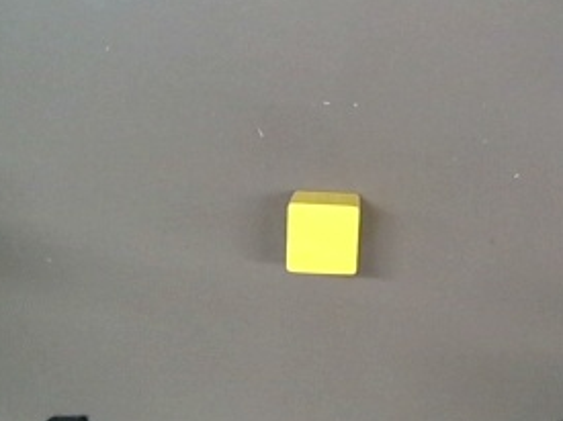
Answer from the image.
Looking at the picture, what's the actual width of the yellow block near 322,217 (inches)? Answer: The width of the yellow block near 322,217 is 2.0 inches.
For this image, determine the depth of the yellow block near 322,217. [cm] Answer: In this image, the depth of the yellow block near 322,217 is roughly 55.4 centimetres.
